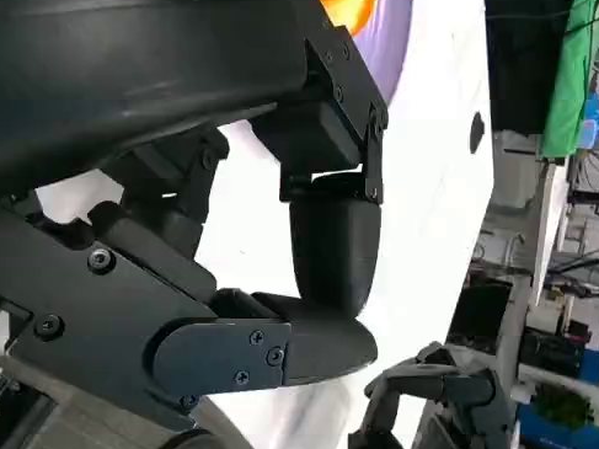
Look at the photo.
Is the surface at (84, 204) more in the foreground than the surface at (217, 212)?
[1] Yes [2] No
1
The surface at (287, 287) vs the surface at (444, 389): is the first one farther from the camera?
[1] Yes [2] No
1
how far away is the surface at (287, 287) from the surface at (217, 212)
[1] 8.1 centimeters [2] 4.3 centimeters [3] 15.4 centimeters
1
